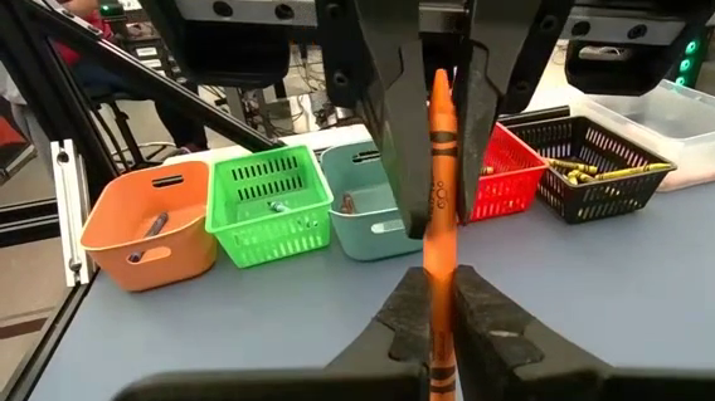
Q1. I need the width of the orange bin at (152, 262).
A1. 10.2 cm.

Q2. So how far away from us is the green bin at (270, 200) in this picture?
A2. 47.9 cm.

Q3. Using depth, how far is the orange bin at (152, 262) from the orange crayon at (441, 233)?
A3. 33.6 cm.

Q4. Camera-to-orange bin at (152, 262) range?
A4. 35.0 cm.

